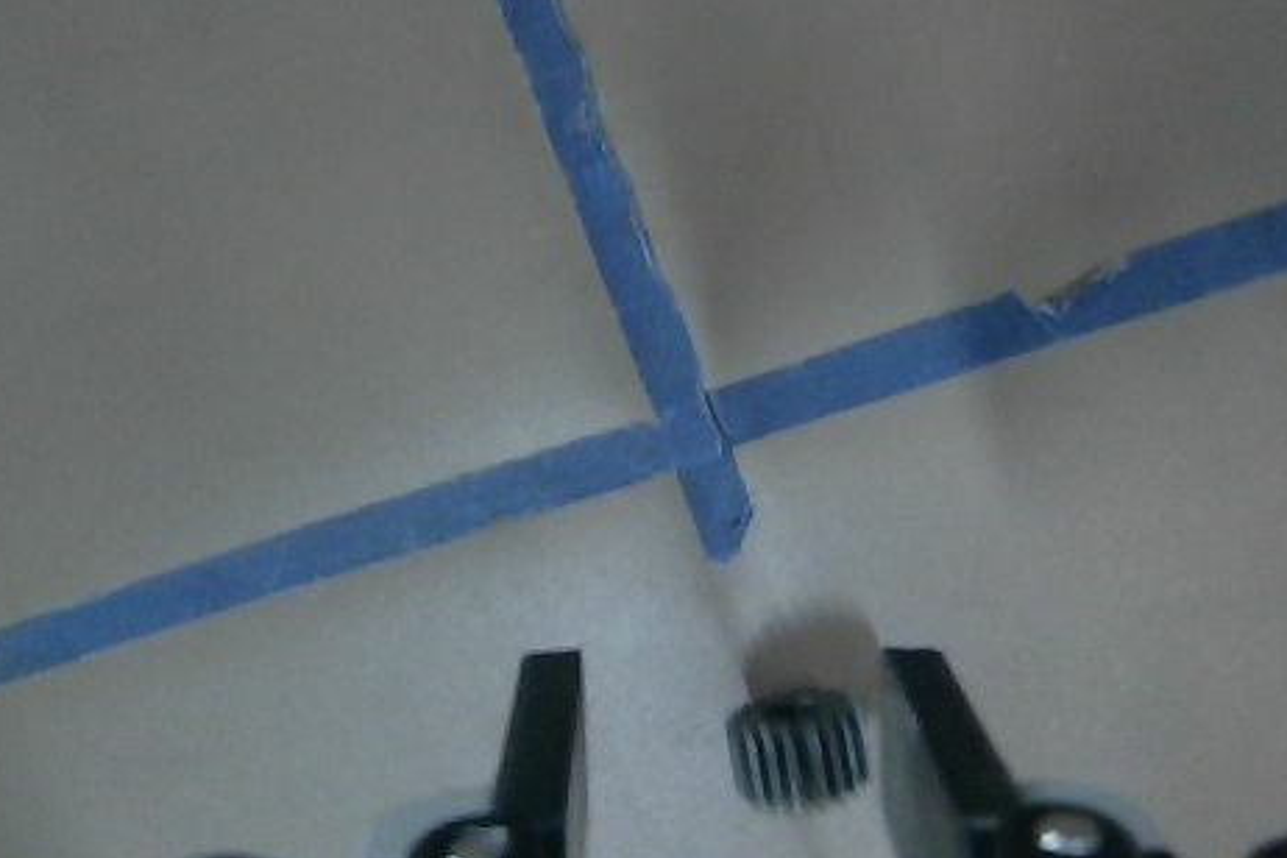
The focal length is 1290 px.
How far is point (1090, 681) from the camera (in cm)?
20.5
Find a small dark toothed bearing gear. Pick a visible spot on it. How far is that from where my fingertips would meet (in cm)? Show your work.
Where the fingertips would meet: at (733, 737), depth: about 16.0 cm
Small dark toothed bearing gear: at (792, 742), depth: about 20.8 cm
Forward = object depth - fingertip depth = 20.8 - 16.0 = 4.8 cm
Right of the fingertips: about 1.3 cm
Down from the fingertips: about 1.9 cm
Total distance = sqrt(forward^2 + right^2 + down^2) = sqrt(4.8^2 + 1.3^2 + 1.9^2) = 5.3 cm
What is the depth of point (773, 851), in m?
0.219
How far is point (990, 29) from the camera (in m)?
0.188
